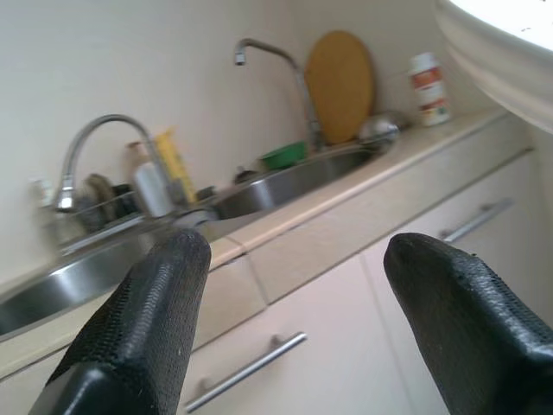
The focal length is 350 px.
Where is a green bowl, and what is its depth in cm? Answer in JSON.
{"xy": [281, 159], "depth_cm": 92.5}
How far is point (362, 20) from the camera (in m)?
0.818
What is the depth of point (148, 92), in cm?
88.4
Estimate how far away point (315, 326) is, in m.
0.453
